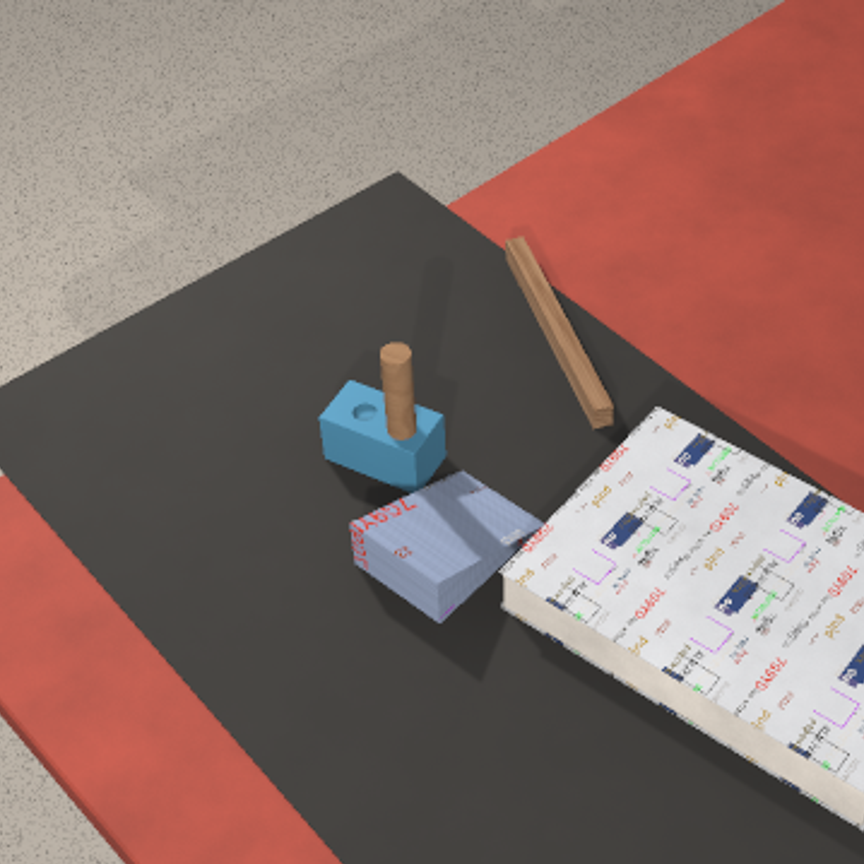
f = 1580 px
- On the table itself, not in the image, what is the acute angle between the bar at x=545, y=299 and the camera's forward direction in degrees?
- 14°
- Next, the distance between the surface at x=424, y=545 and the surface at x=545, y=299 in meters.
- 0.238 m
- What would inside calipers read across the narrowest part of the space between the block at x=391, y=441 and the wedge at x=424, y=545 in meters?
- 0.007 m
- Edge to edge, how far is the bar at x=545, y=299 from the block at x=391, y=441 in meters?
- 0.098 m
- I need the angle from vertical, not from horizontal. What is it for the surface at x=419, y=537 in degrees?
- 68°
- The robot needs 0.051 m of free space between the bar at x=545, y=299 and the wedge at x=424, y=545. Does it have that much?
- yes
